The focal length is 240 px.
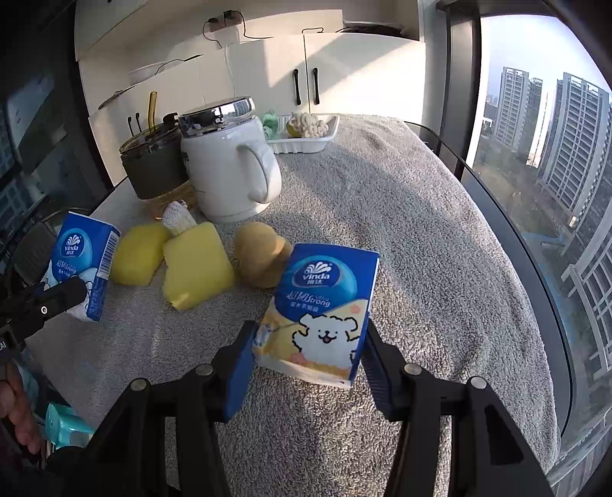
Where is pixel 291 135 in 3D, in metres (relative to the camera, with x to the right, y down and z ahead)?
(-0.031, -0.258, 0.412)

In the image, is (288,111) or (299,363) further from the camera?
(288,111)

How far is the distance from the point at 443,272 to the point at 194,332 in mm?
202

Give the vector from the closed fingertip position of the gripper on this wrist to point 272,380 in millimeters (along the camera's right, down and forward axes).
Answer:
(-22, 32, -1)

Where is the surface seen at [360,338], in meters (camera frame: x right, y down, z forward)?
(0.024, 0.033, 0.099)

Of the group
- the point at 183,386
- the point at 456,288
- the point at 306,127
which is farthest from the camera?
the point at 306,127

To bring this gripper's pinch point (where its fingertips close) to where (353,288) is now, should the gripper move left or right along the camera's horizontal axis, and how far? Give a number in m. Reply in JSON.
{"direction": "right", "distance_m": 0.022}

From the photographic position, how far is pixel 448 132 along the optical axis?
0.575 m

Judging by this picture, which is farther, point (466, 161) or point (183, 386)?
point (466, 161)

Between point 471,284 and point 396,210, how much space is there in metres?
0.111

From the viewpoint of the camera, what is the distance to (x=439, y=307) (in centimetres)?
15.2

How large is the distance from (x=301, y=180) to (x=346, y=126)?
0.984 ft

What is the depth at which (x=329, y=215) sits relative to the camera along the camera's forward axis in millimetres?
231

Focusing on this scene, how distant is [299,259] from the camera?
0.428ft

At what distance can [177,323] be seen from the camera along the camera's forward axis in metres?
0.157

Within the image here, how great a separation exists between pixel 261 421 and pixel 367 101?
32.65 inches

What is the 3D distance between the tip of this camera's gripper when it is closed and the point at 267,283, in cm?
5.1

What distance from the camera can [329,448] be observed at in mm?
98

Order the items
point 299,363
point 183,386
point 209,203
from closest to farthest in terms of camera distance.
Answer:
point 183,386
point 299,363
point 209,203

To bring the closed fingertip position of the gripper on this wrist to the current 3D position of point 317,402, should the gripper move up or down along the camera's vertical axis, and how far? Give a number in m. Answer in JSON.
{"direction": "down", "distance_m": 0.042}

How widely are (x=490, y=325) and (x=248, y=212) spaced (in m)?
0.245

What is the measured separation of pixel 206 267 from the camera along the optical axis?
0.525 feet

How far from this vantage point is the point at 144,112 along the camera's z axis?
2.162 feet

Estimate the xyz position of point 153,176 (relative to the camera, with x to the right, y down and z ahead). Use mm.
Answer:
(-165, -96, 199)

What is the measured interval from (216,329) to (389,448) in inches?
5.33

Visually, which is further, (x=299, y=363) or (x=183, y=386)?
(x=299, y=363)

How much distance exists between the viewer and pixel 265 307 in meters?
0.163
